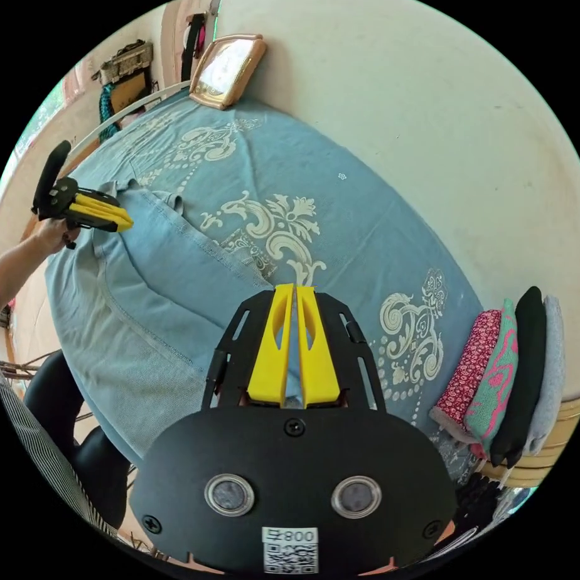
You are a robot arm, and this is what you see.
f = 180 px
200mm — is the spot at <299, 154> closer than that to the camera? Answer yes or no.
No.
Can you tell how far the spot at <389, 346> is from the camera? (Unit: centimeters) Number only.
34.3
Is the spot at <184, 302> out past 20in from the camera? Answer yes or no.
No.
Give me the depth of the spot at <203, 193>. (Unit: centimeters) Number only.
37.2
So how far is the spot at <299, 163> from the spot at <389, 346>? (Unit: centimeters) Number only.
53.6
